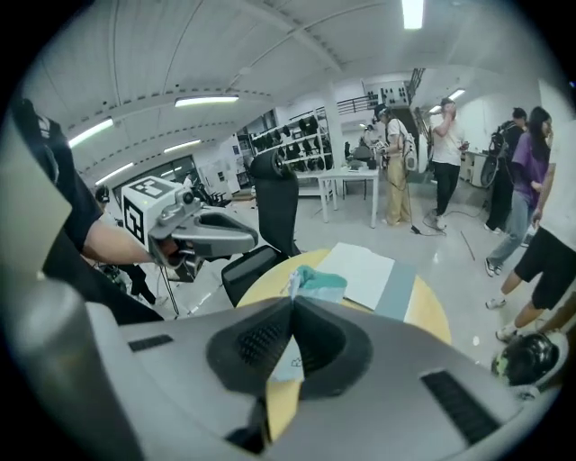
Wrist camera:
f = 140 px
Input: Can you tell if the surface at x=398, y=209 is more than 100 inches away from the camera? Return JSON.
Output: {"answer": false}
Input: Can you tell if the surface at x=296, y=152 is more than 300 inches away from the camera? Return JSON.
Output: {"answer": false}
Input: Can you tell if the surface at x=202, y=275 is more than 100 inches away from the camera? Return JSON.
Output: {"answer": false}
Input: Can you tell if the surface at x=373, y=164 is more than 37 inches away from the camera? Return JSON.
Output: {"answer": true}
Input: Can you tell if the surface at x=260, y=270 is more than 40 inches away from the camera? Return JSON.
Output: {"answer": false}
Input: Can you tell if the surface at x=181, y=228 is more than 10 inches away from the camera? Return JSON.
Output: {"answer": false}
